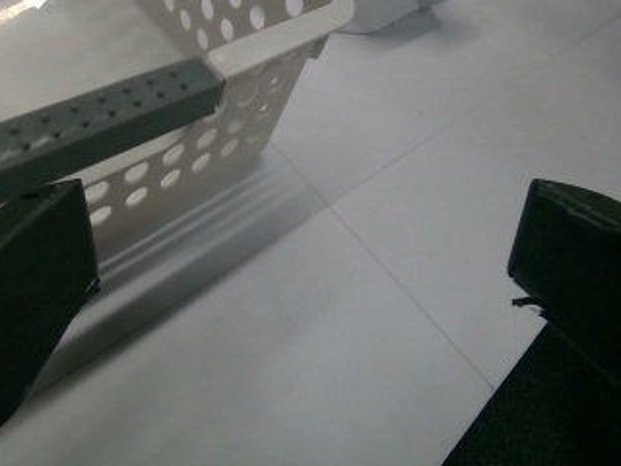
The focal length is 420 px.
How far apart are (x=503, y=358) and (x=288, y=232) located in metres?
0.111

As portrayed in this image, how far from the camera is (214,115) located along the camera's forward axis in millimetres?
143

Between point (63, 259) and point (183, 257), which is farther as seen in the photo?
point (183, 257)

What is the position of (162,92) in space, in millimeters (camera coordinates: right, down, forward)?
(-35, -33, 97)

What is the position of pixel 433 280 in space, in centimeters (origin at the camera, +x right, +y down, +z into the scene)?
(5.7, 2.2, 20.2)

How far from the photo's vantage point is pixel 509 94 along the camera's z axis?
30.1 centimetres

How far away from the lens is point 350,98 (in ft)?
0.816

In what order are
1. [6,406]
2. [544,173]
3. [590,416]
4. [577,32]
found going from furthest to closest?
[577,32] > [544,173] > [590,416] > [6,406]

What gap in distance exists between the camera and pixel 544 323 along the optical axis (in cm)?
21.1

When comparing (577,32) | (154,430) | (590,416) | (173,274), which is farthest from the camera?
(577,32)

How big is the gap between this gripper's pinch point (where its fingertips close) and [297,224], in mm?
86

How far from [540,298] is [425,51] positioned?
253mm

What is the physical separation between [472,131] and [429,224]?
8.5 centimetres

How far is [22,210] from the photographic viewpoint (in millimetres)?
68

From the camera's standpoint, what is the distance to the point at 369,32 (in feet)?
0.936

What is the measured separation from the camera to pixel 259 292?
0.562ft

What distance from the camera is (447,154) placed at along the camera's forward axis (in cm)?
25.0

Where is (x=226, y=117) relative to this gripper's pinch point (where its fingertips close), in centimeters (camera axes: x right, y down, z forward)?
(-2.6, -3.7, 4.1)

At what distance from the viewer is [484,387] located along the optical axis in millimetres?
183

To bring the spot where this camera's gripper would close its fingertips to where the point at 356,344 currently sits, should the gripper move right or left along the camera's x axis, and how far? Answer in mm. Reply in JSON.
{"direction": "right", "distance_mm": 23}

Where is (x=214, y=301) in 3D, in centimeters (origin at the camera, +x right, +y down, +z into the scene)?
(-3.8, 2.7, 16.3)

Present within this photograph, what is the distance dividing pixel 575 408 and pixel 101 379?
19.3 centimetres

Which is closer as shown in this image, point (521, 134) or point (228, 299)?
point (228, 299)

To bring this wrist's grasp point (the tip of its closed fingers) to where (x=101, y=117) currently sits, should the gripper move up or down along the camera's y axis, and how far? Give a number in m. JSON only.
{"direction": "up", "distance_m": 0.021}

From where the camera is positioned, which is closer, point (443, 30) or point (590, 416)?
point (590, 416)

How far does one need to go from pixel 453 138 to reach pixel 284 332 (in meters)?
0.164
